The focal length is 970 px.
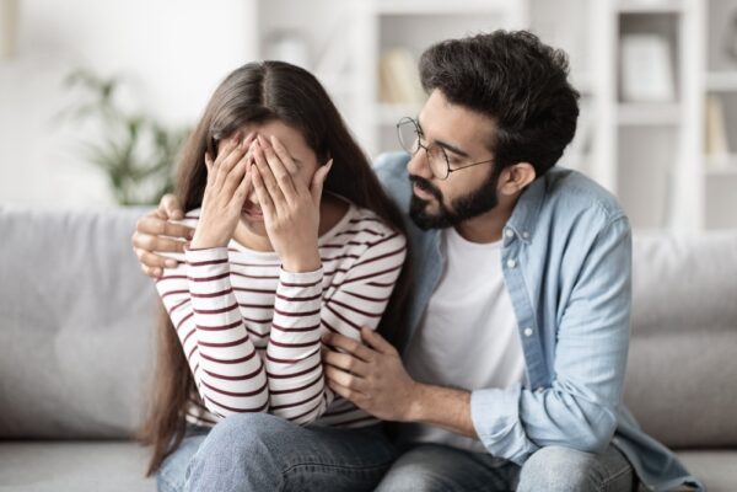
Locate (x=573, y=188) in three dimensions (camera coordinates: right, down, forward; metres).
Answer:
(0.36, -0.10, 1.73)

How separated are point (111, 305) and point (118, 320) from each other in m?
0.03

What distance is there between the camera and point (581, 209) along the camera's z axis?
169 centimetres

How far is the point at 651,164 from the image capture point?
4.50 m

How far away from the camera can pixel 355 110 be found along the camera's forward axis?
4453 millimetres

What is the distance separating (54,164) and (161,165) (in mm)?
744

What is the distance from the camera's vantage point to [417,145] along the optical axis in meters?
1.74

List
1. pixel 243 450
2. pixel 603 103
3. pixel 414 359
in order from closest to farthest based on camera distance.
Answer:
pixel 243 450, pixel 414 359, pixel 603 103

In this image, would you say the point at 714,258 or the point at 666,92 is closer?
the point at 714,258

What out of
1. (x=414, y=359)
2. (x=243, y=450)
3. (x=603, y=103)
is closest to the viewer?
(x=243, y=450)

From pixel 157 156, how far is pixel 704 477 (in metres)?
3.01

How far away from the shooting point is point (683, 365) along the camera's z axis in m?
1.96

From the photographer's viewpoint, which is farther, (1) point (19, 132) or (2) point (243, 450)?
(1) point (19, 132)

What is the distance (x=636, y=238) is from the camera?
212cm

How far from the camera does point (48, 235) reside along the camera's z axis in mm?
2029

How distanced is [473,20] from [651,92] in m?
0.87

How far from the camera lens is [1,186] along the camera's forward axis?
4.52 m

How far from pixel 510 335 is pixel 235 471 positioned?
0.57m

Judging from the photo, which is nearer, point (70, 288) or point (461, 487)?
point (461, 487)

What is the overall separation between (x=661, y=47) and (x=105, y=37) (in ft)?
8.24

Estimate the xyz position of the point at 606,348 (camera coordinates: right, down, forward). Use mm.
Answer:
(392, 169, 1606)

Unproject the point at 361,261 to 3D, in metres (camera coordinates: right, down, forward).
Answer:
(-0.01, 0.03, 1.71)

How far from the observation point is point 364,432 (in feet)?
5.88
